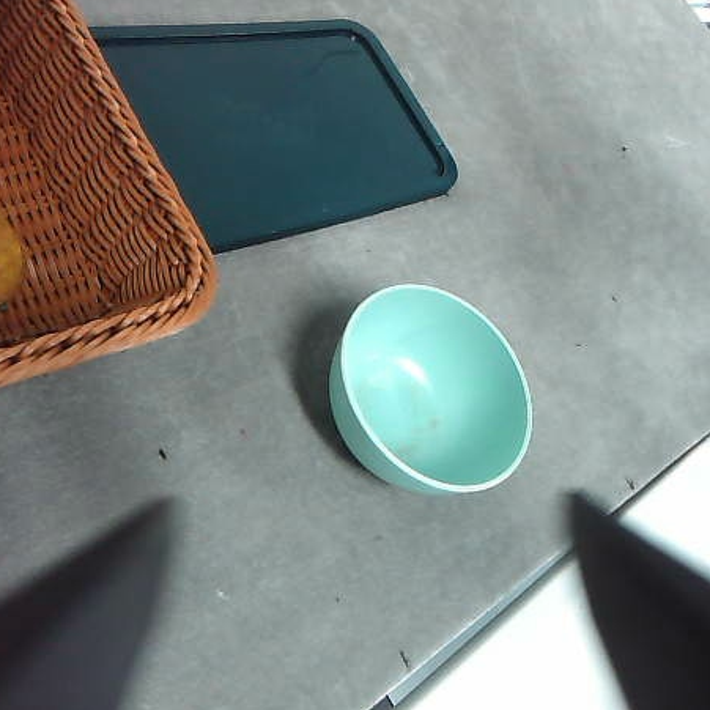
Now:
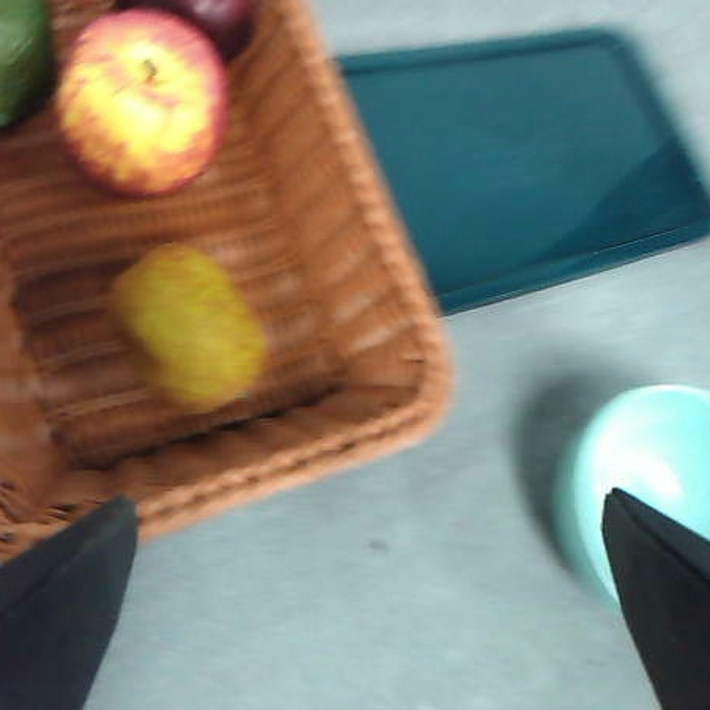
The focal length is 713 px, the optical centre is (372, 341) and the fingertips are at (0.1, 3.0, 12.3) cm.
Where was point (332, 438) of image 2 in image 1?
[99, 324]
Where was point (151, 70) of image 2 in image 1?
out of view
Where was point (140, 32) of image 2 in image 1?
out of view
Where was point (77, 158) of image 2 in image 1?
out of view
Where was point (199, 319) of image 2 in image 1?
out of view
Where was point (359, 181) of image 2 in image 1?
[112, 109]
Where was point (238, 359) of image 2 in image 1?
out of view
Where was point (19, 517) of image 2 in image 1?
out of view
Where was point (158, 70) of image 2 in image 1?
out of view
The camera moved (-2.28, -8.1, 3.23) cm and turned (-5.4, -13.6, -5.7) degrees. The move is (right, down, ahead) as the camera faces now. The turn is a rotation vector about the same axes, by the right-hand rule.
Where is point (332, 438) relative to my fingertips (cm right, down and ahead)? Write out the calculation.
Same point in image 1: (99, 324)
Lens distortion: small
With the camera's turn undone = (99, 324) rotated by (5.4, 13.6, 5.7) degrees = (285, 242)
Parallax in y = 242 - 438 = -196 px
Pixels from centre = 242 - 341 = -99 px
Depth = (focal length × move down - pixels from centre × move ahead) / parallax = (713 × (-8.1) - (-99) × 3.23) / (-196) = (-5775.3 - (-319.77)) / (-196) = -5455.53 / (-196) = 27.8 cm
Right of the camera = (x - centre x) × depth / focal length = (332 - 372) × 27.8 / 713 = -1.6 cm
Down from the camera = (y - centre y) × depth / focal length = (438 - 341) × 27.8 / 713 = 3.8 cm
Offset = (right, down, depth) - fingertips = (-1.6, 3.8, 27.8) - (0.1, 3.0, 12.3) = (-1.7, 0.8, 15.5) cm
If I closed now, would that point be between the fingertips? no
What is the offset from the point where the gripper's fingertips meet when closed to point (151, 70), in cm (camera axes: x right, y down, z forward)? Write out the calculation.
Same point in image 1: out of view, so can't triangulate
Estimated depth ≈ 28.9 cm
Right of the camera = (x - centre x) × depth / focal length = (151 - 372) × 28.9 / 713 = -9.0 cm
Down from the camera = (y - centre y) × depth / focal length = (70 - 341) × 28.9 / 713 = -11.0 cm
Offset = (right, down, depth) - fingertips = (-9.0, -11.0, 28.9) - (0.1, 3.0, 12.3) = (-9.1, -14.0, 16.6) cm
If I closed now, would that point be between the fingertips? no
